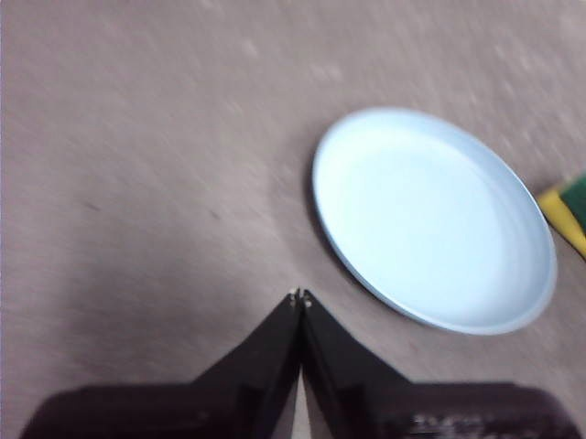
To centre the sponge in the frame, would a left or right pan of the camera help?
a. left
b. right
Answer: b.
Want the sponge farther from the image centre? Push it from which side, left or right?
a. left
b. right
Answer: a.
